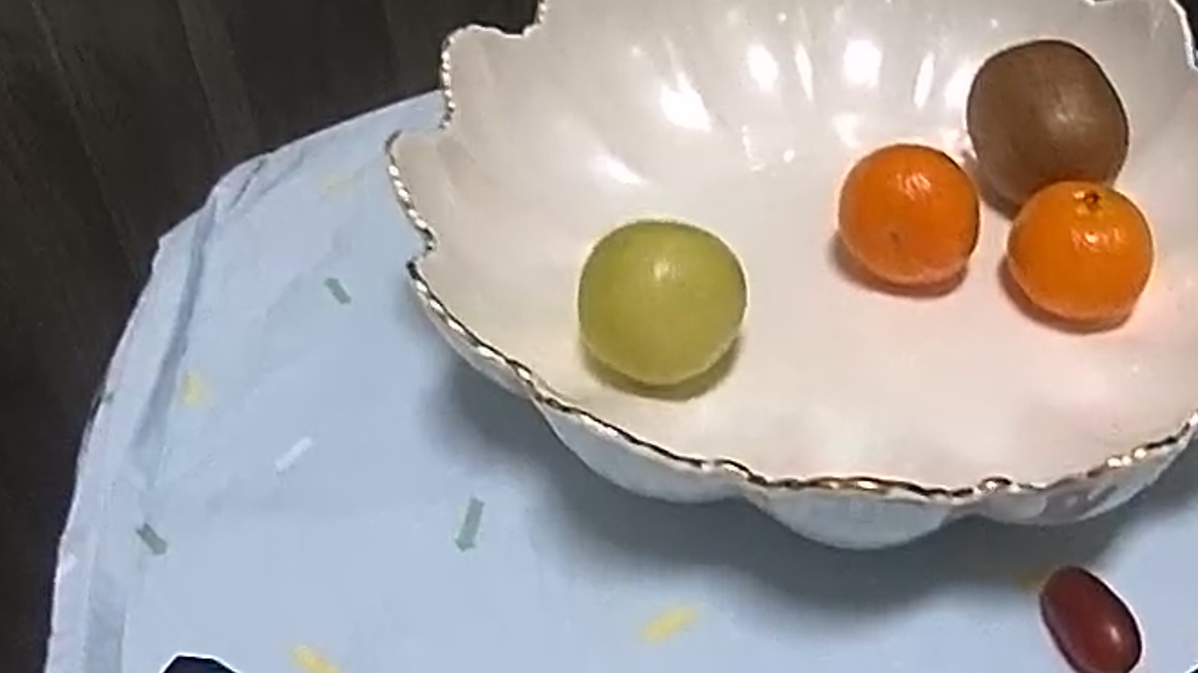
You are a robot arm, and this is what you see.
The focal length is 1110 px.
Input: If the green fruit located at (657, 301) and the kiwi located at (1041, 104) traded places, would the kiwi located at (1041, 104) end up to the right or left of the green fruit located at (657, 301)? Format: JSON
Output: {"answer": "left"}
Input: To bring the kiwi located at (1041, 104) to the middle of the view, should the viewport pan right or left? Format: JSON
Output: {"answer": "right"}
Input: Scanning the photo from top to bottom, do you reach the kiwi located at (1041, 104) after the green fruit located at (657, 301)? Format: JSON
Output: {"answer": "no"}
